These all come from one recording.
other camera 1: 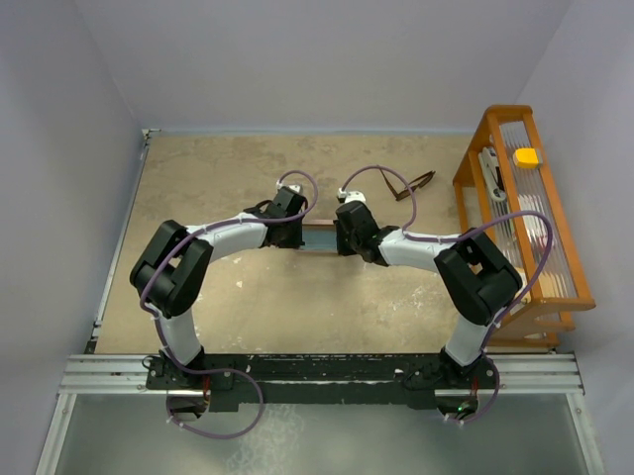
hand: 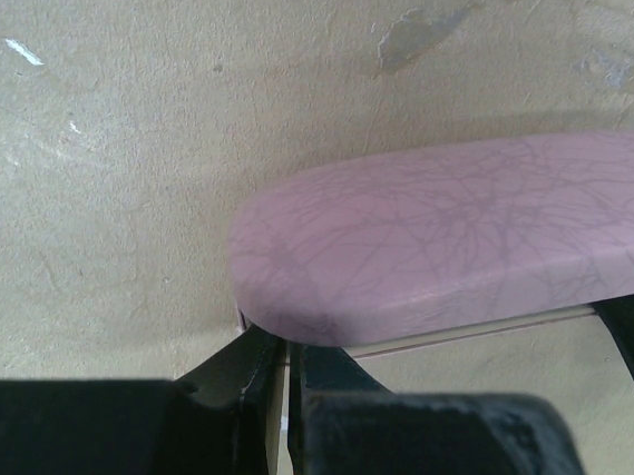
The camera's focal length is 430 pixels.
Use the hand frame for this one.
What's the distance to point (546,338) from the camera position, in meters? Approx. 0.193 m.
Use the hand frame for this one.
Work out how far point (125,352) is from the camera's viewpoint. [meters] Approx. 0.154 m.
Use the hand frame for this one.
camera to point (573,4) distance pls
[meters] Approx. 0.148 m.
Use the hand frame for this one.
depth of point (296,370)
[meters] Approx. 0.090 m.
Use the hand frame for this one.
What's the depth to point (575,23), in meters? Approx. 0.151 m.
